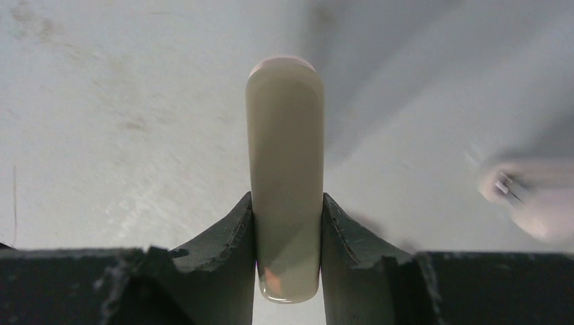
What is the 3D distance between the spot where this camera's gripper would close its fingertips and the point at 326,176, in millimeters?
56

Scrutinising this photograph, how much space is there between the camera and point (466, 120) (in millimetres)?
183

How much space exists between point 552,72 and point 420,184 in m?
0.099

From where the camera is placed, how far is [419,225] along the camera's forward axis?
0.224m

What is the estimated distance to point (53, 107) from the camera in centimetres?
16.8

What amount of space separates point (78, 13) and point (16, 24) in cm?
3.2

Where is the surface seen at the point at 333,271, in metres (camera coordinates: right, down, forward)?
(0.014, 0.035, 0.094)

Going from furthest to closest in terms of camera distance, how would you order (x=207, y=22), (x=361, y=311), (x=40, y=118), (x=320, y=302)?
(x=320, y=302) → (x=40, y=118) → (x=207, y=22) → (x=361, y=311)

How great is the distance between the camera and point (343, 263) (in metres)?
0.077

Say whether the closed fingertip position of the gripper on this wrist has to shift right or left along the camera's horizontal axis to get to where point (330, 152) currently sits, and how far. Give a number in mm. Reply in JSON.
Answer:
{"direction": "right", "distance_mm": 28}

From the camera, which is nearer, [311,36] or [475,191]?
[311,36]

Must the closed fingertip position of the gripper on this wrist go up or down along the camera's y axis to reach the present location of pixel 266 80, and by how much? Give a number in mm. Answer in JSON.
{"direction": "up", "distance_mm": 45}

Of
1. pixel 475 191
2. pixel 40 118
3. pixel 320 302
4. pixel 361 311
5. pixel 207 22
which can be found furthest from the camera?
pixel 320 302

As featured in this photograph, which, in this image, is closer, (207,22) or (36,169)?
(207,22)

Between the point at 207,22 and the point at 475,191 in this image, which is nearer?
the point at 207,22

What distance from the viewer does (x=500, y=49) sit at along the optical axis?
163 mm

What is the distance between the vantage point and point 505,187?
0.195 meters

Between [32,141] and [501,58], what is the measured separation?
28.4cm

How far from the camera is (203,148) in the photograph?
0.607 feet

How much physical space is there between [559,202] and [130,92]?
0.822 feet

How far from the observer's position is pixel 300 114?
10.3cm

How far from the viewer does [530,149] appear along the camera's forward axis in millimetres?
195

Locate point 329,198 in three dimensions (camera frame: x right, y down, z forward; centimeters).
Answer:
(1.8, 1.6, 12.8)

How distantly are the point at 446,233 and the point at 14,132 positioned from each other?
30.4 cm

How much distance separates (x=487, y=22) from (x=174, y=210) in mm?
224

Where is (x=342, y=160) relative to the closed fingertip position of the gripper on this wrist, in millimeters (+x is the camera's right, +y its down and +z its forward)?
(36, -20, 44)

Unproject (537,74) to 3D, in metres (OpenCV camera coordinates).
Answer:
(0.147, -0.053, 0.170)
